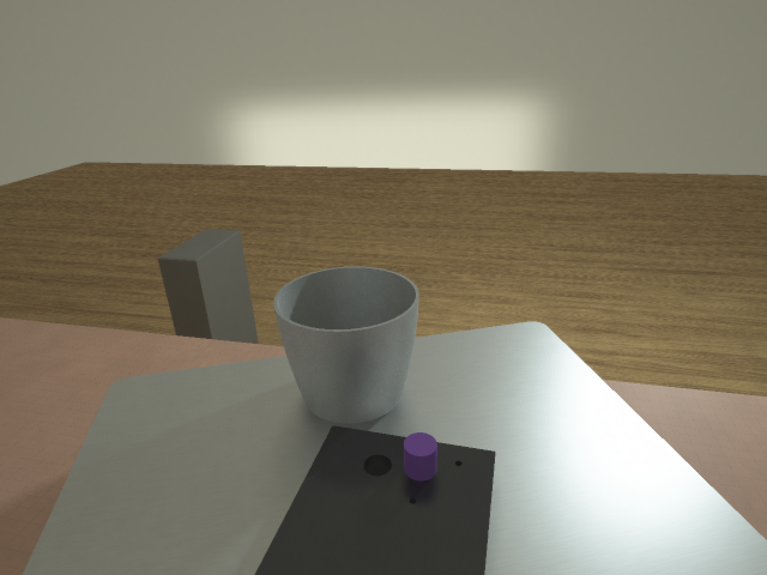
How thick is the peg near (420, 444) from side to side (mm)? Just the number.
28
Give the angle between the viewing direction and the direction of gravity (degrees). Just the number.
65
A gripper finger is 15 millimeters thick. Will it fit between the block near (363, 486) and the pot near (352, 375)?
Yes.
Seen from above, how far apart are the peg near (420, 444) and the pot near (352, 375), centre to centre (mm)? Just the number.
161
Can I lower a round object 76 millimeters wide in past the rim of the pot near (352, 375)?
Yes.
